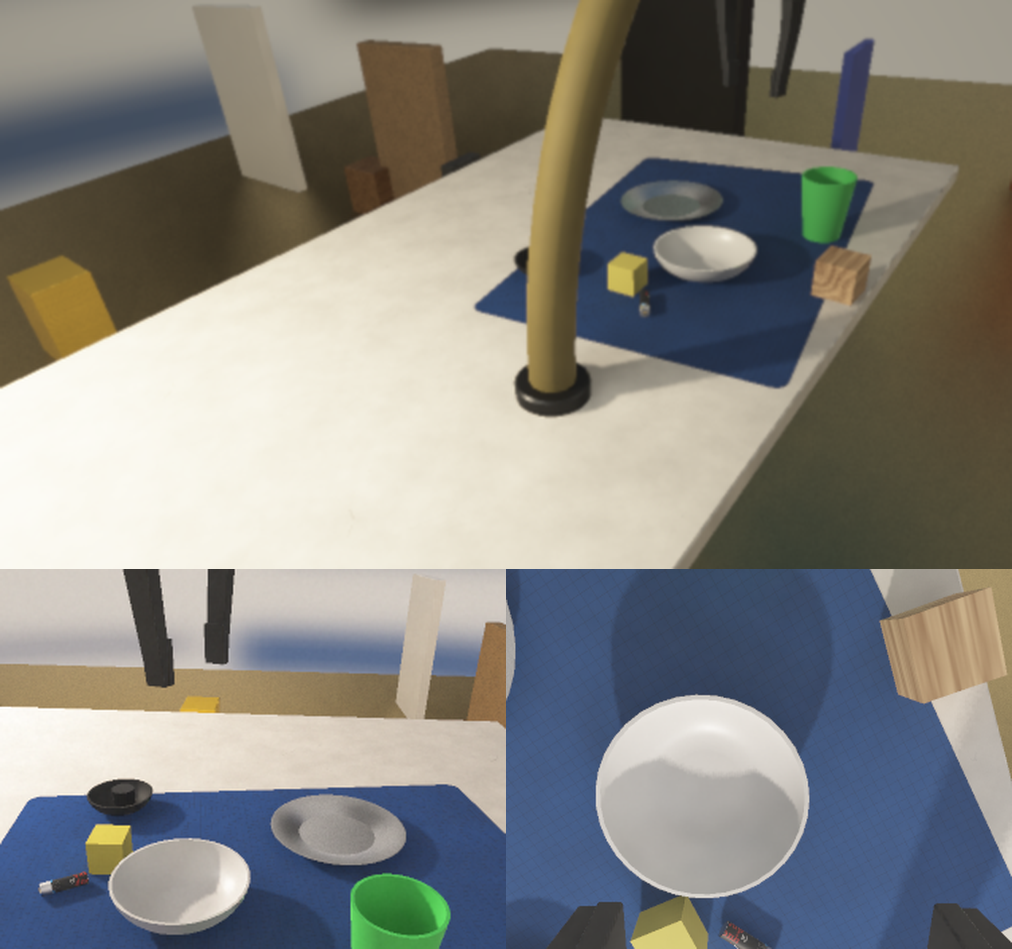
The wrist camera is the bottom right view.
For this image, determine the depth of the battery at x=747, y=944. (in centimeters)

~40.4 centimeters.

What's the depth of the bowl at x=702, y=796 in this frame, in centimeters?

~38.4 centimeters.

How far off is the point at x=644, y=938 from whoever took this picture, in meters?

~0.368 meters.

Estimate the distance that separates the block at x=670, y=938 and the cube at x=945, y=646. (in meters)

~0.270 meters.

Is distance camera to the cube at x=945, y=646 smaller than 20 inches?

Yes.

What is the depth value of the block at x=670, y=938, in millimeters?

~369 millimeters.

